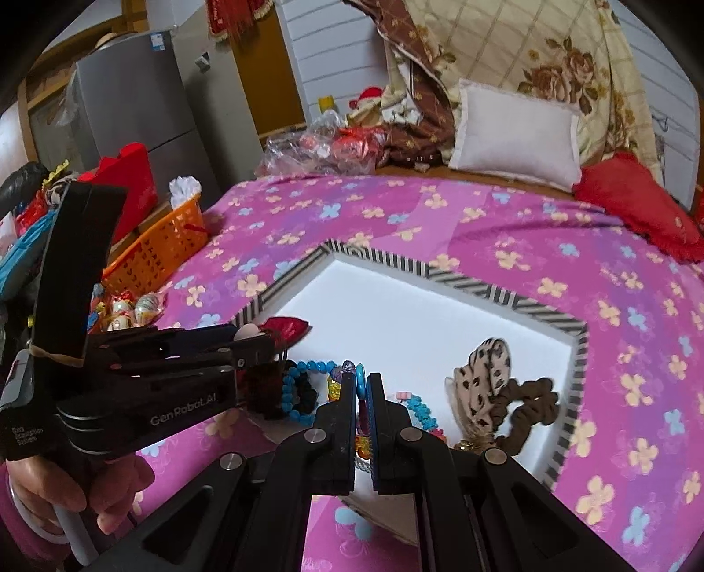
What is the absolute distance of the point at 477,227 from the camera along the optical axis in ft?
1.158

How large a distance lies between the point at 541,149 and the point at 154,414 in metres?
0.887

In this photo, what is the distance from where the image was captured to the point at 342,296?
0.322 m

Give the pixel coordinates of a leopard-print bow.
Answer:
(484,379)

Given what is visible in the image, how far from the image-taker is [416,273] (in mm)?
297

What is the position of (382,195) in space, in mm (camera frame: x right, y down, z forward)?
(58, -245, 525)

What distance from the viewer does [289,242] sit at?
0.453m

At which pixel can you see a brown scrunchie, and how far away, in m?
(524, 405), 0.165 m

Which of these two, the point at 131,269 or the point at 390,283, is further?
the point at 131,269

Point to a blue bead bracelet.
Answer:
[288, 390]

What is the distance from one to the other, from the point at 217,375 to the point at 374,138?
87.5 cm

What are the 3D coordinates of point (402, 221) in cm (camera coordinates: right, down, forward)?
(8.1, -15.3, 43.1)

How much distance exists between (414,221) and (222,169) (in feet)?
5.152

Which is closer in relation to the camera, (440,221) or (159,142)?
(440,221)

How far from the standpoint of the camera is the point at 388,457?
0.239 ft

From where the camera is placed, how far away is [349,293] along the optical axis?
32.5 centimetres

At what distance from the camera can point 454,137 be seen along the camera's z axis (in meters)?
0.665

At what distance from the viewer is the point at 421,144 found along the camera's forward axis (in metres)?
0.660

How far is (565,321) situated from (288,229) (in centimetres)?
46.7
